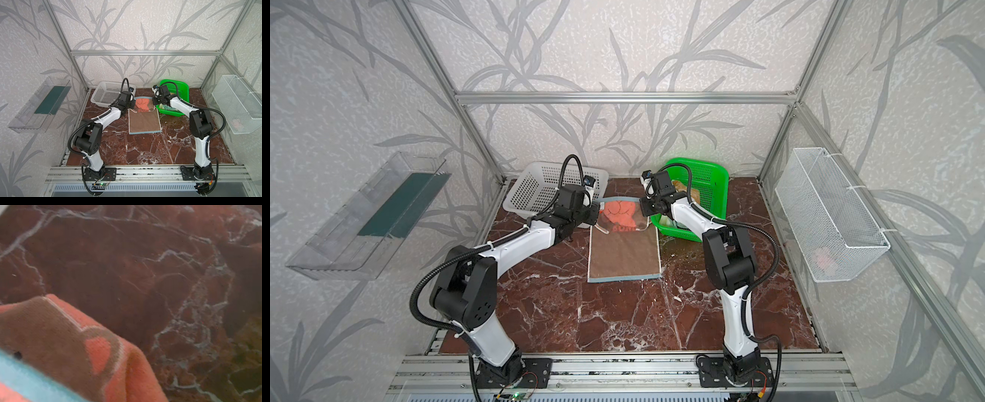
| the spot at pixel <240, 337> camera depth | 7.5 inches. |
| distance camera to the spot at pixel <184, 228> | 8.6 inches. |
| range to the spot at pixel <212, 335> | 7.7 inches. |
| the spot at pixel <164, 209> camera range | 8.9 inches. |
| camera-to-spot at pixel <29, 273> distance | 9.1 inches. |
